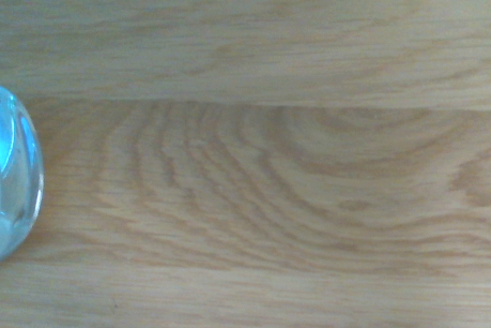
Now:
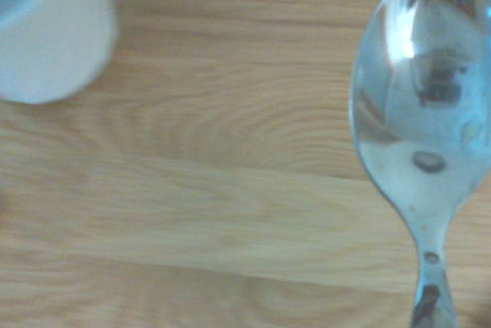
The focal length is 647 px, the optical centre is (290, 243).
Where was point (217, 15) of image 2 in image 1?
out of view
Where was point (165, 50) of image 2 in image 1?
out of view
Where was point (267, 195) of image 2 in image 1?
out of view
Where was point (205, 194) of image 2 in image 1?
out of view
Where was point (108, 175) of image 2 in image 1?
out of view
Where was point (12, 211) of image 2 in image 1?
out of view
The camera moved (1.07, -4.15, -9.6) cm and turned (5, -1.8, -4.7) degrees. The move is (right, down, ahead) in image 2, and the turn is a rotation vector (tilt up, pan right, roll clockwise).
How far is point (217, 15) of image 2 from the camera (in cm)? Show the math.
In image 1: out of view, so can't triangulate
Estimated depth ≈ 31.7 cm
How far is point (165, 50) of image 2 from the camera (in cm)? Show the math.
In image 1: out of view, so can't triangulate
Estimated depth ≈ 31.6 cm
